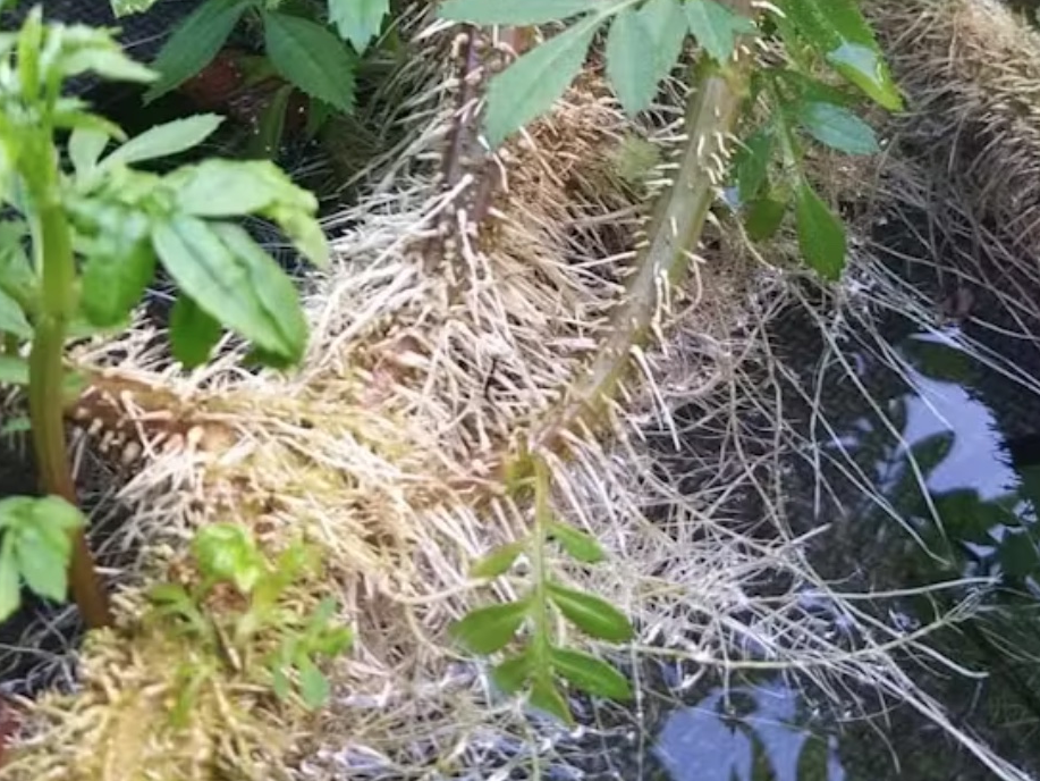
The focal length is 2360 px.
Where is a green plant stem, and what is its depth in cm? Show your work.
Location: (55, 380)
Opposite edges: (43, 153), (89, 627)
Span in the image = √((89 - 43)² + (627 - 153)²) = 476 px
Physical span ≈ 4.6 cm
Depth = focal length · physical span / span in the image = 2360 · 4.6 / 476 = 22.8 cm
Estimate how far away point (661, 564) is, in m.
0.295
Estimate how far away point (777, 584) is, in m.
0.303
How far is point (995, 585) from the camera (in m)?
0.309
